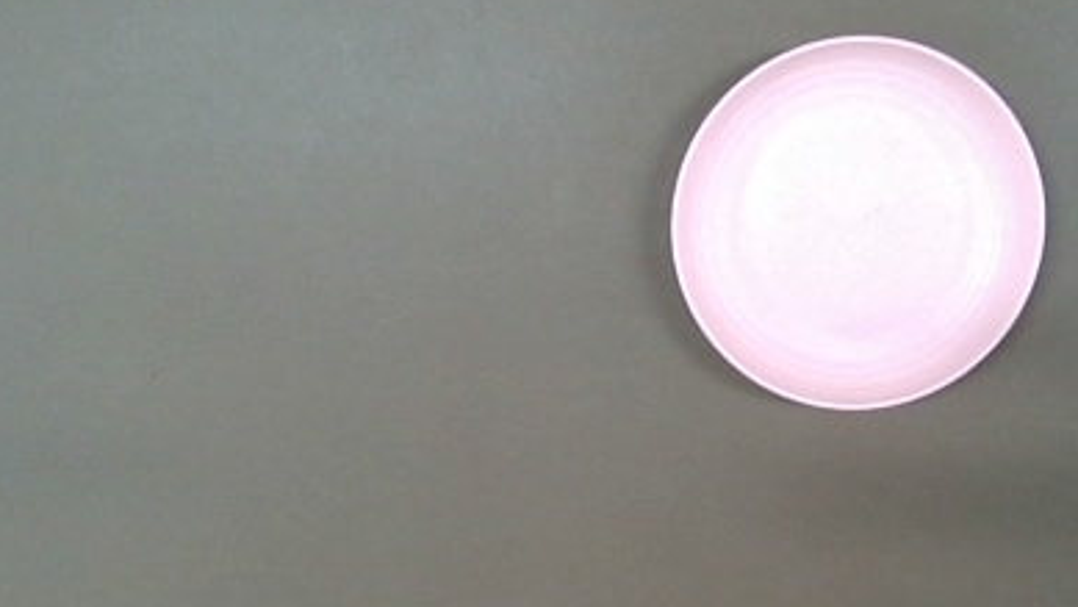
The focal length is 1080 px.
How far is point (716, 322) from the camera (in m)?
0.589
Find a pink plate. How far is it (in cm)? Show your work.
Pixel: (857, 223)
Edge pixels: (725, 356), (991, 90)
Size in the image = sqrt((991 - 725)**2 + (356 - 90)**2) = 376 px
True size ~ 19.7 cm
Depth = focal length * true size / size in the image = 1080 * 19.7 / 376 = 56.6 cm
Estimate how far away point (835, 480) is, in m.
0.623
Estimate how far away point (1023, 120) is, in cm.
58.2
